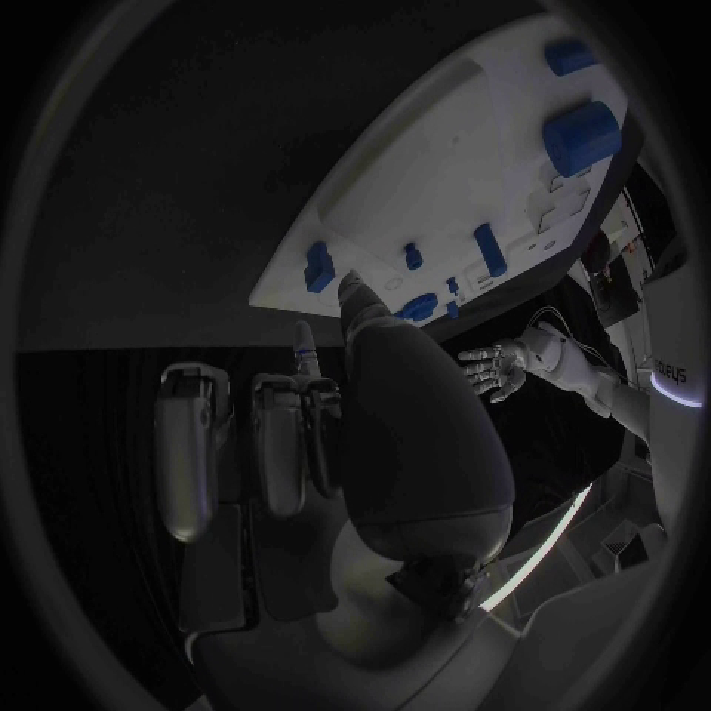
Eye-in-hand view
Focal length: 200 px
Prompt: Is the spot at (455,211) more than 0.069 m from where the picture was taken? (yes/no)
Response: yes

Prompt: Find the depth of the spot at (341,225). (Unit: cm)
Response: 11.7 cm

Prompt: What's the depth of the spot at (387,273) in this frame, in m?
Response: 0.209 m

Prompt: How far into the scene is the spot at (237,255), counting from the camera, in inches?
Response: 5.3 in

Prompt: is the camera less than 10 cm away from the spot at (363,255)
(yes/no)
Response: no

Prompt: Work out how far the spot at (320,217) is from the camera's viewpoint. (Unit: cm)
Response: 11.0 cm

